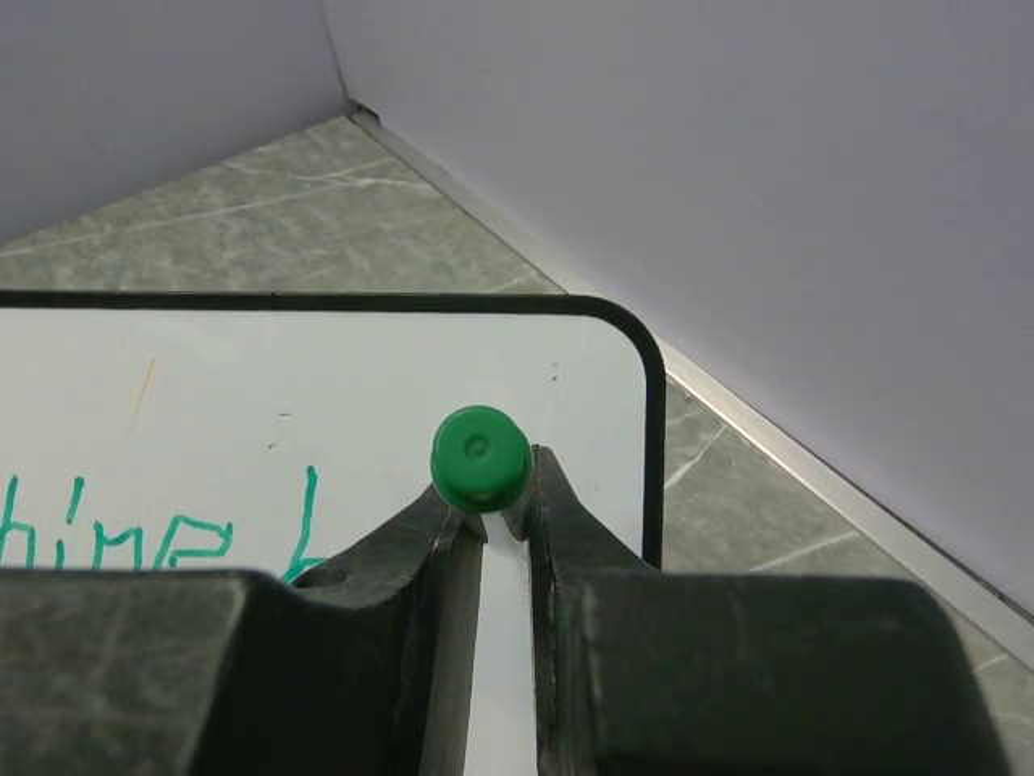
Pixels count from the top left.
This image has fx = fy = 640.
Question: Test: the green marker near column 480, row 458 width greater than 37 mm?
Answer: No.

